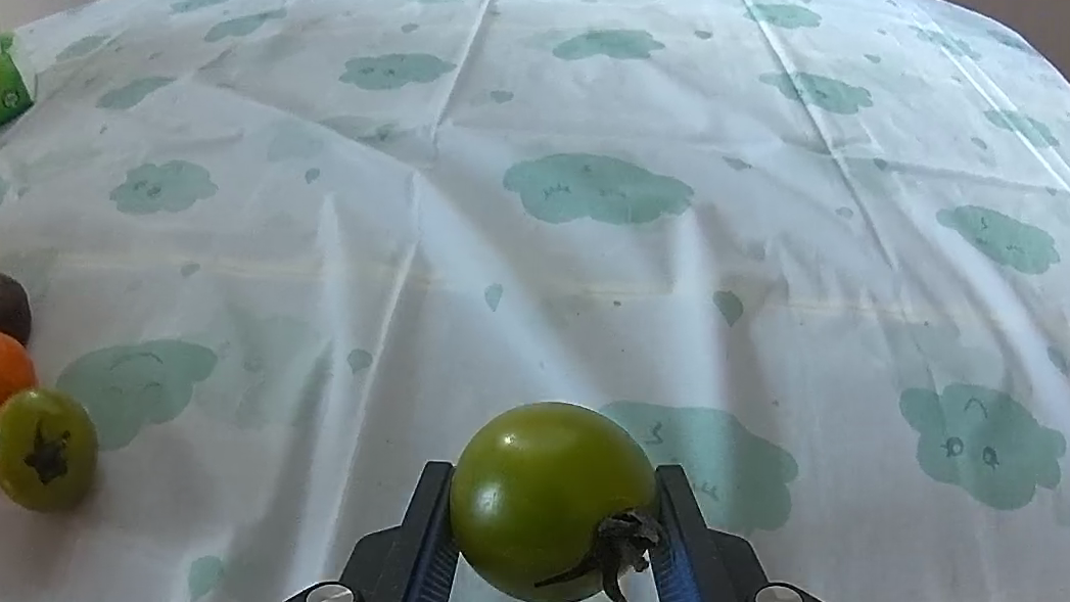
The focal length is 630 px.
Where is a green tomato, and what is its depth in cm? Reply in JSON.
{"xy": [539, 475], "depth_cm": 9.9}
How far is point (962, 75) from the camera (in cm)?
34.9
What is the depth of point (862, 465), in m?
0.160
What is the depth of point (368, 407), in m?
0.173
